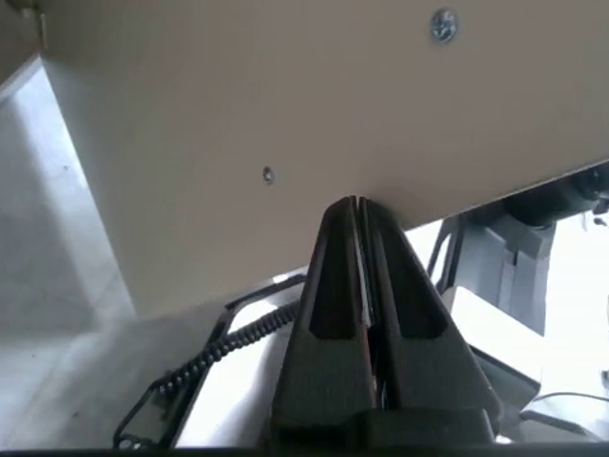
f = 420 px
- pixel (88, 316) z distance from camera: 64 centimetres
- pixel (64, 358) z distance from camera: 61 centimetres
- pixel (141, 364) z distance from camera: 67 centimetres
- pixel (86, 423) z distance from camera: 61 centimetres
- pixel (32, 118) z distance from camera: 65 centimetres
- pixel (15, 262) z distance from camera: 60 centimetres
